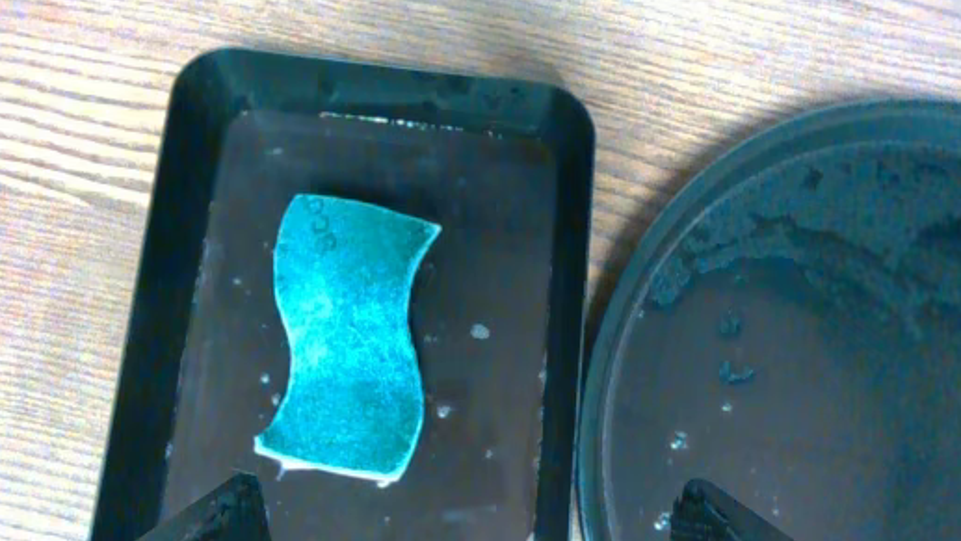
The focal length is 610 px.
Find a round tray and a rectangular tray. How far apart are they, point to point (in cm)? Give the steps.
Round tray: pixel (824, 372), depth ≈ 29.6 cm
Rectangular tray: pixel (460, 149), depth ≈ 30.4 cm
Offset across the image ≈ 21.2 cm
Depth offset = 30.4 − 29.6 = 0.8 cm
Straight-line distance = √(offset across the image² + depth offset²) = √(21.2² + 0.8²) = 21.2 cm
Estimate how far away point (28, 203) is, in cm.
28.9
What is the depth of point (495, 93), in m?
0.279
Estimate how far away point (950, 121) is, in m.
0.307
